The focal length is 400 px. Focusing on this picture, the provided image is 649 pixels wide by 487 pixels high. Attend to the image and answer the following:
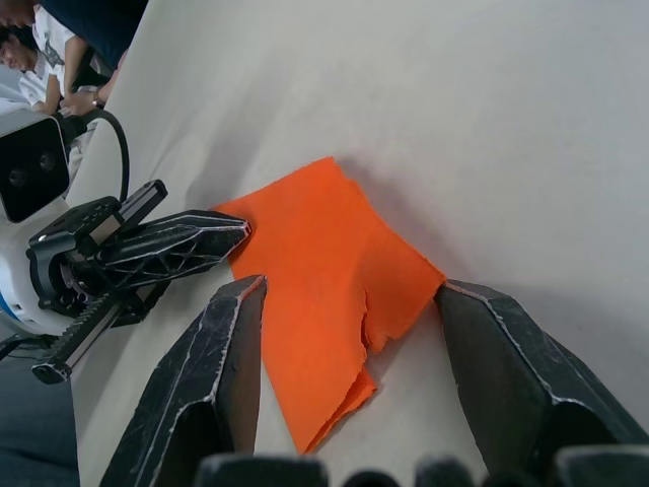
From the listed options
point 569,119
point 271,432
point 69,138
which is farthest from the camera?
point 69,138

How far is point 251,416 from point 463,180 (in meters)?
0.080

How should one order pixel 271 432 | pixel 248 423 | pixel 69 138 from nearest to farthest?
1. pixel 248 423
2. pixel 271 432
3. pixel 69 138

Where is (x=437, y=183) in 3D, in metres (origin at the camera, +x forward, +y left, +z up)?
(0.115, -0.032, 0.017)

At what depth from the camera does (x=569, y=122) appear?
9.5 centimetres

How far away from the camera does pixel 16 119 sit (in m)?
0.166

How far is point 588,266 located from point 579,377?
33 mm

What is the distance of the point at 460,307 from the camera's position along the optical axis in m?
0.085

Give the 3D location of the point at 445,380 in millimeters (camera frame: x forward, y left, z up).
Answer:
(97, -29, -34)

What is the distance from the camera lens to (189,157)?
0.826 ft

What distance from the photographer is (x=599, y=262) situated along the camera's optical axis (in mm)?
84

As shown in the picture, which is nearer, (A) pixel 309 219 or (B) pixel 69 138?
(A) pixel 309 219

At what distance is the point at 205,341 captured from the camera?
6.8cm

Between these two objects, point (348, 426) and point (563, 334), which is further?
point (348, 426)

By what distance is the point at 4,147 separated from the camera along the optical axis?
155 millimetres

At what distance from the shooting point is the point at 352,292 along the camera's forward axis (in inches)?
4.67

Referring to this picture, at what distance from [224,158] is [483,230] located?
15.7cm

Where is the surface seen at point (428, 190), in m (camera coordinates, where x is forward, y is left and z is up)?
(0.116, -0.030, 0.015)

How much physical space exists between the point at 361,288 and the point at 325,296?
0.016 meters

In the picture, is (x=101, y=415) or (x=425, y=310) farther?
(x=101, y=415)

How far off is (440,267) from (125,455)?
0.081m

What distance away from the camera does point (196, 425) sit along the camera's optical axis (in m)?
0.059

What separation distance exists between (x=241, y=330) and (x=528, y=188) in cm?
7.6
